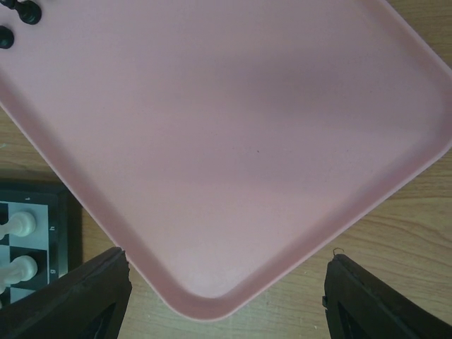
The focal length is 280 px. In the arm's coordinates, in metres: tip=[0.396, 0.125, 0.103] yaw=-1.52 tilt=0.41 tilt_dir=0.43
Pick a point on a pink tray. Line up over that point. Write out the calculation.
Pink tray: pixel (224, 133)
Going straight down, the gripper lands at: (252, 211)
Offset right in the image ≈ -0.018 m
Offset up in the image ≈ 0.051 m
Image right, in the arm's axes = (cos(yaw), sin(yaw)) = (cos(-1.52), sin(-1.52)) = (0.051, -0.999)
Image up, in the arm's axes = (-sin(yaw), cos(yaw)) = (0.999, 0.051)
Move = offset right · image right + offset up · image up = -0.018 · (0.051, -0.999) + 0.051 · (0.999, 0.051) = (0.050, 0.021) m
Target = tip + move = (0.396, 0.125) + (0.050, 0.021) = (0.446, 0.146) m
Distance to move = √(0.050² + 0.021²) = 0.054 m
Lined up to begin with (within 0.02 m)? 0.054 ≥ 0.02, so no
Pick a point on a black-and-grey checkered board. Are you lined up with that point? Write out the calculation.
Black-and-grey checkered board: pixel (33, 245)
Going straight down, the gripper lands at: (252, 211)
Offset right in the image ≈ -0.156 m
Offset up in the image ≈ -0.028 m
Image right, in the arm's axes = (cos(yaw), sin(yaw)) = (cos(-1.52), sin(-1.52)) = (0.051, -0.999)
Image up, in the arm's axes = (-sin(yaw), cos(yaw)) = (0.999, 0.051)
Move = offset right · image right + offset up · image up = -0.156 · (0.051, -0.999) + (-0.028) · (0.999, 0.051) = (-0.036, 0.154) m
Target = tip + move = (0.396, 0.125) + (-0.036, 0.154) = (0.360, 0.279) m
Distance to move = √((-0.036)² + 0.154²) = 0.158 m
Lined up (within 0.02 m)? 0.158 ≥ 0.02, so no
